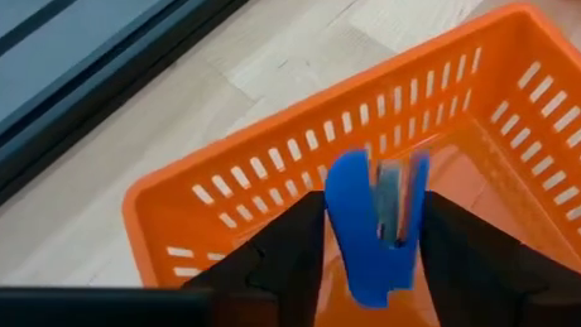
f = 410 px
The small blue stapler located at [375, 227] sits 12 millimetres from the gripper's fingertips.
